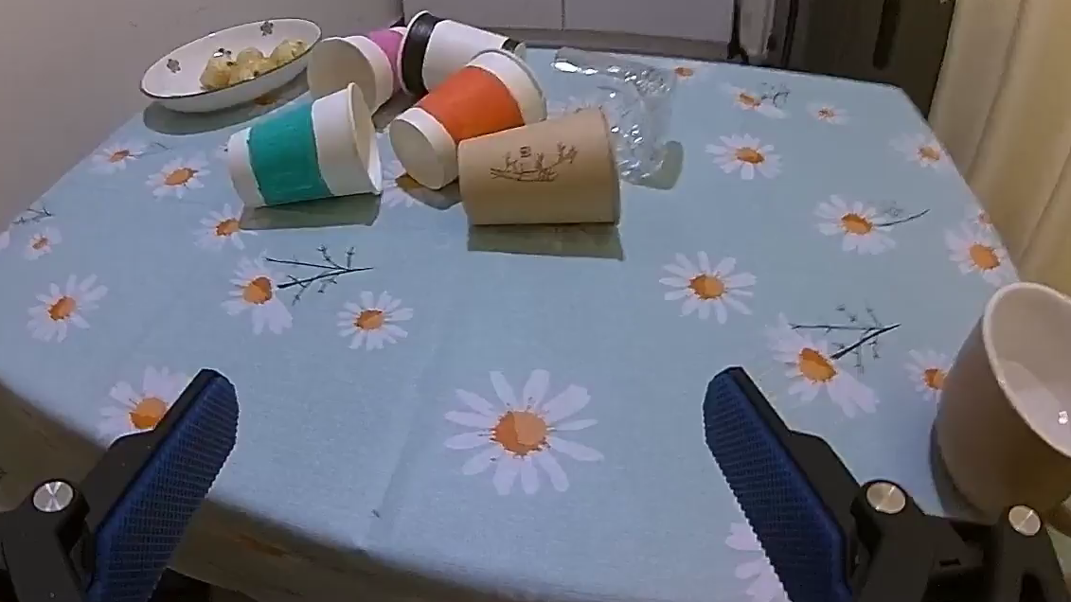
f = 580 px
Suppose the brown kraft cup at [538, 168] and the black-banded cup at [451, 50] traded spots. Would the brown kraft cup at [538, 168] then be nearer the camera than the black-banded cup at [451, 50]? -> no
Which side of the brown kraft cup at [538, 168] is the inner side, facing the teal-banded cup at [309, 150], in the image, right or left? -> left
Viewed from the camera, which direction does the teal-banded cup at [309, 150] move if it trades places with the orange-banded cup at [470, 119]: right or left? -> right
